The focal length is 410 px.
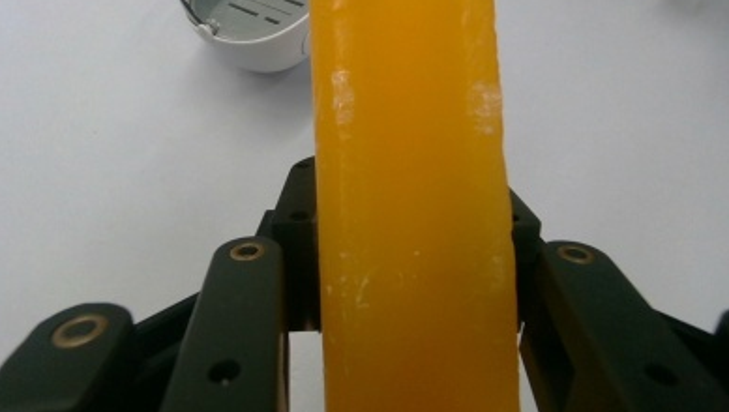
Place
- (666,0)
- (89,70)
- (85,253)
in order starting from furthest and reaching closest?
(666,0)
(89,70)
(85,253)

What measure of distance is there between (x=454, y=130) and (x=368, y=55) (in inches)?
0.83

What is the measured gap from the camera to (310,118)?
9.63 inches

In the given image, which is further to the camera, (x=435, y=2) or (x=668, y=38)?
(x=668, y=38)

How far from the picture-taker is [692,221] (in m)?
0.23

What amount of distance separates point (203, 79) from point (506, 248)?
234 mm

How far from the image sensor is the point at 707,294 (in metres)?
0.22

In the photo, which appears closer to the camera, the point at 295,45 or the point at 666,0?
the point at 295,45

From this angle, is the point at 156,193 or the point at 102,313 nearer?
the point at 102,313

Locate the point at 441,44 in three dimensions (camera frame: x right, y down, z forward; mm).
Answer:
(14, -30, 75)

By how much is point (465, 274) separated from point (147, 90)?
0.809 feet

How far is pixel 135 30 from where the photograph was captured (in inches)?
10.29

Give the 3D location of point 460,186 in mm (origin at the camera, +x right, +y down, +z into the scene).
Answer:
(17, -4, 74)

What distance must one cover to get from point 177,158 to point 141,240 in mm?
51

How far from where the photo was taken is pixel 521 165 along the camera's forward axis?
238 millimetres

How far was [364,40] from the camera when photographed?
75mm

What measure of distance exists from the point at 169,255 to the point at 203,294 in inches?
6.78

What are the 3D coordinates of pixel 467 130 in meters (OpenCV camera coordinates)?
(0.019, -0.014, 0.075)

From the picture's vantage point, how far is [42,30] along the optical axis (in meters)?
0.26

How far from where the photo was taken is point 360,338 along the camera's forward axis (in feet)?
0.23

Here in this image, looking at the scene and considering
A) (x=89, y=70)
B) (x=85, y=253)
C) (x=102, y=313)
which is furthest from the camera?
(x=89, y=70)

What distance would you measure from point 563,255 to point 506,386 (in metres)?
0.03

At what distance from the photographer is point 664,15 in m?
0.27
